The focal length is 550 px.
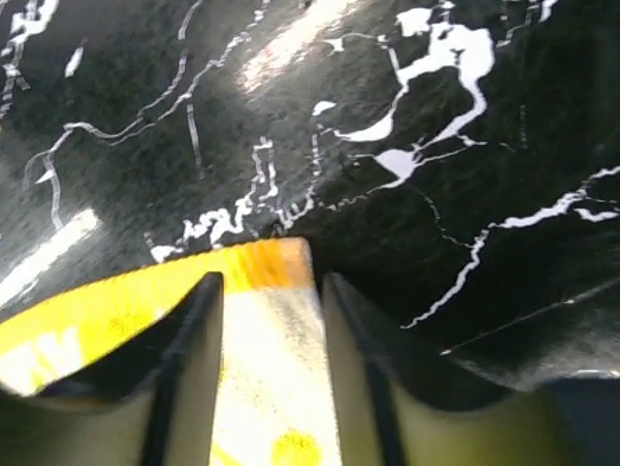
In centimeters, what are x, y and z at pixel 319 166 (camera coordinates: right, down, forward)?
(0.2, -1.8, 14.7)

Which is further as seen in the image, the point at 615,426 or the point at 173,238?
the point at 173,238

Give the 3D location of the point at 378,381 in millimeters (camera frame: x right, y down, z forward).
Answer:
(10, 22, 82)

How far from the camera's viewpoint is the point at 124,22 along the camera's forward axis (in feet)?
0.52

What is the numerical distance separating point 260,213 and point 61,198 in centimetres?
7.7

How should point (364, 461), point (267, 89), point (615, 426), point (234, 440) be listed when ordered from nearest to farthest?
point (615, 426)
point (364, 461)
point (267, 89)
point (234, 440)

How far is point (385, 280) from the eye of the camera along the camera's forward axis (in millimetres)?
148

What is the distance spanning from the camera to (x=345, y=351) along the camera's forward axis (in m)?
0.11

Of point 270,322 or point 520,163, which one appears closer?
point 520,163

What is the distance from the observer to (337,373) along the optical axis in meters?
0.13

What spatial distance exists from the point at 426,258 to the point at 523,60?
0.171 ft

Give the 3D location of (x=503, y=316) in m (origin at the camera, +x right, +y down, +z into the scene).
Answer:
(0.048, 0.021, 0.139)

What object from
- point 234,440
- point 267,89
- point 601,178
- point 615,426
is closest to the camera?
point 615,426

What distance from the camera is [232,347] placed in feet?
0.54

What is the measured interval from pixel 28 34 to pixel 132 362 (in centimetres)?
13.8

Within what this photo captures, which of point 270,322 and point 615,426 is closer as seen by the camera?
point 615,426

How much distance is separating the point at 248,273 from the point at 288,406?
0.136ft

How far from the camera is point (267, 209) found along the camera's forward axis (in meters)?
0.15

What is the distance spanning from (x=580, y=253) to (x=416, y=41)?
63 mm

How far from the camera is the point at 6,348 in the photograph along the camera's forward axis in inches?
7.78

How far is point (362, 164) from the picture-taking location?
0.14m

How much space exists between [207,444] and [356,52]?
0.10 meters

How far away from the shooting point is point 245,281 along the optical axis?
15.9 centimetres
